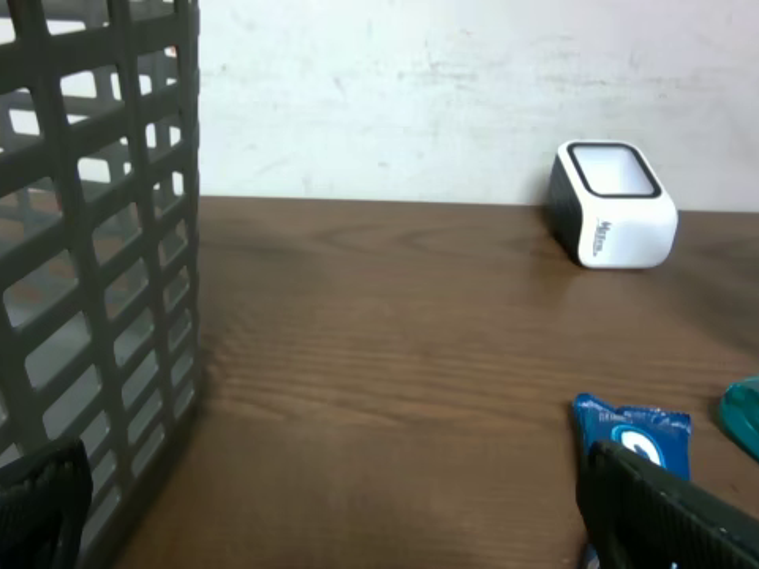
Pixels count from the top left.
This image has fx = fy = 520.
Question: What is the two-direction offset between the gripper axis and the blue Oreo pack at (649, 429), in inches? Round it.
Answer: 7 right; 5 down

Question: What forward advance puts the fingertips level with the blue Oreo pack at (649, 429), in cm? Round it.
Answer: 15

